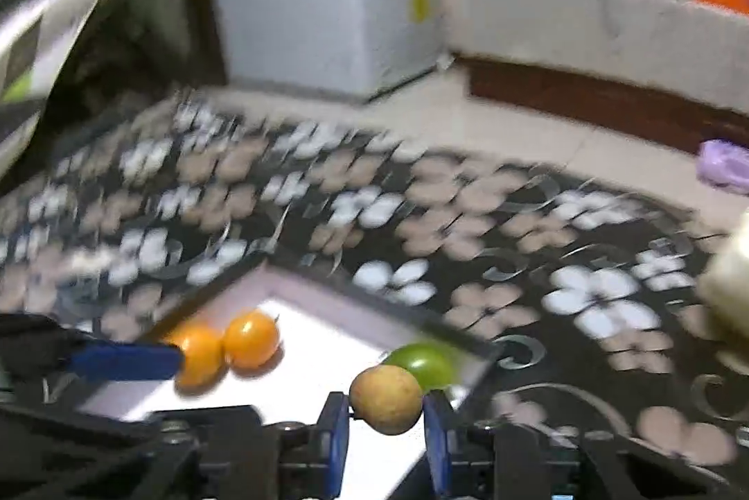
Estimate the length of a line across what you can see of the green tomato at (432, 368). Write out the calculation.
Physical span ≈ 3.3 cm
Edge pixels: (402, 347), (454, 383)
Span in the image = √((454 − 402)² + (383 − 347)²) = 63 px
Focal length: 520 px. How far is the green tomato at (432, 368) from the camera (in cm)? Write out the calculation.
Distance = focal length × physical span ÷ span in the image = 520 × 3.3 ÷ 63 = 27.2 cm
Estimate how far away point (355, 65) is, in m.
1.773
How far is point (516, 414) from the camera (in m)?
0.264
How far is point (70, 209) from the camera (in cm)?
49.5
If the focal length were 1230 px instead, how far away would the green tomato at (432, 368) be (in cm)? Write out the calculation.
Distance = focal length × physical span ÷ span in the image = 1230 × 3.3 ÷ 63 = 64.4 cm
